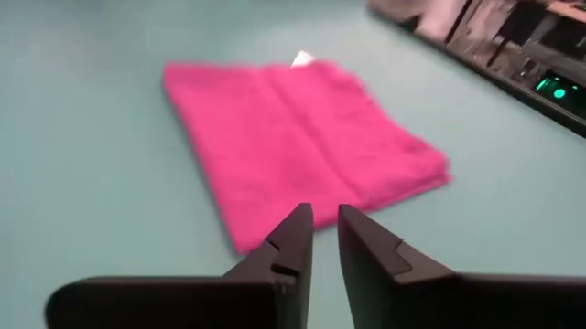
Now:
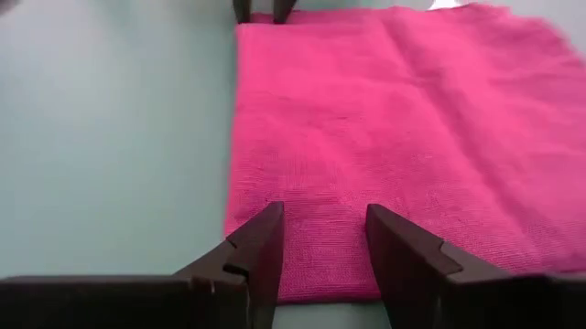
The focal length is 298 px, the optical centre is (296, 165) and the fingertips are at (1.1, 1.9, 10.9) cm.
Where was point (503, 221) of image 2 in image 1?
[346, 192]
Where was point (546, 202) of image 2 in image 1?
[364, 179]
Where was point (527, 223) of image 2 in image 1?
[357, 191]
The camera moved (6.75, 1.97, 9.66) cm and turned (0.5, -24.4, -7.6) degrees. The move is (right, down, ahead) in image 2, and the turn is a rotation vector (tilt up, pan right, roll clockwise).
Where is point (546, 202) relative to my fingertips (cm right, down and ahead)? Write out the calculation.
In image 1: (364, 179)
Lens distortion: small, but the shift is too small to rely on once the turn is undone
Depth by eye ≈ 12.2 cm
Right of the camera ≈ 10.4 cm
Down from the camera ≈ 1.6 cm
From the fingertips = (right, down, depth) − fingertips = (10.4, 1.6, 12.2) − (1.1, 1.9, 10.9) = (9.3, -0.3, 1.3) cm
Is that point where the fingertips would close? no
